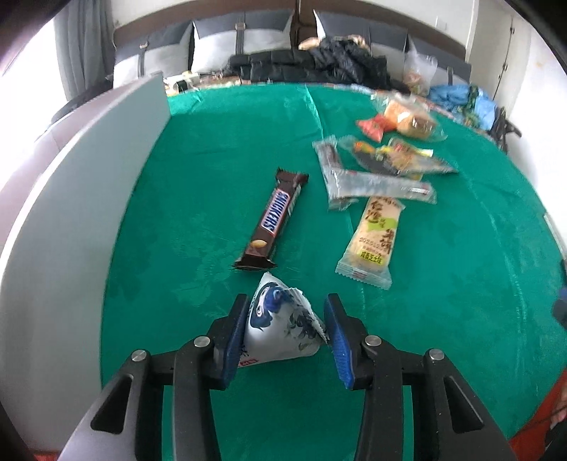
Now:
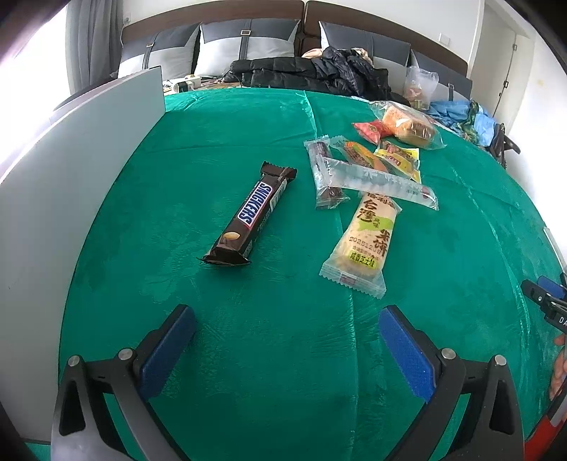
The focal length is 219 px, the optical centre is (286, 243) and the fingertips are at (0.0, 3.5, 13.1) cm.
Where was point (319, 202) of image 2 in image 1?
[331, 205]
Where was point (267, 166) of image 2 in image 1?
[282, 173]
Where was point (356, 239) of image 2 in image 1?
[365, 239]
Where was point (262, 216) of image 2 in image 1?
[282, 222]
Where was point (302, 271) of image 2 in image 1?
[320, 269]
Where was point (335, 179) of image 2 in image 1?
[343, 190]
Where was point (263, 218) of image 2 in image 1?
[283, 223]
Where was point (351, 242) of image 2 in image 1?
[360, 243]
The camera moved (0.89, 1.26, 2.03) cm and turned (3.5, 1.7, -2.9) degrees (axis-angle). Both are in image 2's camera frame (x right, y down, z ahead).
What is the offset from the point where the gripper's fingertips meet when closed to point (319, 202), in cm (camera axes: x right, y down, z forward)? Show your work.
Same point in image 1: (331, 205)
Lens distortion: small
With the camera's turn undone = (331, 205) rotated by (-3.5, -1.7, 2.9) degrees = (325, 221)
Parallax in y = 221 − 202 = 19 px
Pixels from centre = 221 − 243 = -22 px
Depth = (focal length × move down − pixels from centre × move ahead) ÷ parallax = (219 × 1.26 − (-22) × 2.03) ÷ 19 = (275.94 − (-44.66)) ÷ 19 = 320.6 ÷ 19 = 16.9 cm
Right of the camera = (x − centre x) × depth ÷ focal length = (319 − 286) × 16.9 ÷ 219 = 2.5 cm
Down from the camera = (y − centre y) × depth ÷ focal length = (202 − 243) × 16.9 ÷ 219 = -3.2 cm
From the fingertips = (right, down, depth) − fingertips = (2.5, -3.2, 16.9) − (0.0, 3.5, 13.1) = (2.5, -6.7, 3.8) cm
If I closed now, would that point be between the fingertips? no
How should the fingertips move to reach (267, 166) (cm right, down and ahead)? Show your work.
Same point in image 1: (282, 173)
Lens distortion: small
With the camera's turn undone = (282, 173) rotated by (-3.5, -1.7, 2.9) degrees = (279, 187)
Parallax in y = 187 − 166 = 21 px
Pixels from centre = 187 − 243 = -56 px
Depth = (focal length × move down − pixels from centre × move ahead) ÷ parallax = (219 × 1.26 − (-56) × 2.03) ÷ 21 = (275.94 − (-113.68)) ÷ 21 = 389.62 ÷ 21 = 18.6 cm
Right of the camera ≈ -1.7 cm
Down from the camera ≈ -6.8 cm
From the fingertips = (right, down, depth) − fingertips = (-1.7, -6.8, 18.6) − (0.0, 3.5, 13.1) = (-1.7, -10.3, 5.5) cm
If I closed now, would that point be between the fingertips? no
